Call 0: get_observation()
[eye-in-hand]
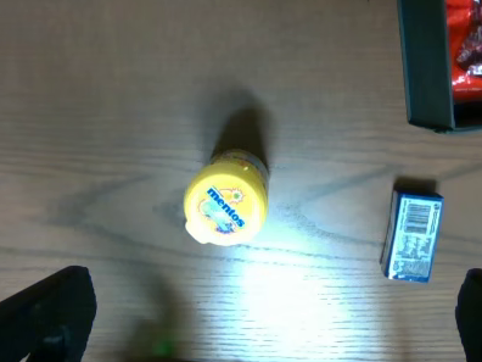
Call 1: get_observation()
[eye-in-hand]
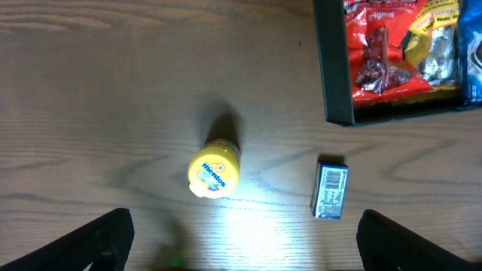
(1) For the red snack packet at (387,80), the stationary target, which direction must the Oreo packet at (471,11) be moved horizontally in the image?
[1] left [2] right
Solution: 1
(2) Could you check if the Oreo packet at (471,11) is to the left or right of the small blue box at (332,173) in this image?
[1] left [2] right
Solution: 2
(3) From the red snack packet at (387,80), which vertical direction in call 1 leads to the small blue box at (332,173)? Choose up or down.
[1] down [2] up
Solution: 1
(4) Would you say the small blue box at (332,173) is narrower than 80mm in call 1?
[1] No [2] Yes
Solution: 2
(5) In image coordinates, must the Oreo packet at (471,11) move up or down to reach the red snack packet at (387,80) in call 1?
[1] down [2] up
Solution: 1
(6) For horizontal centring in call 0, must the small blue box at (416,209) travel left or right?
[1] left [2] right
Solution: 1
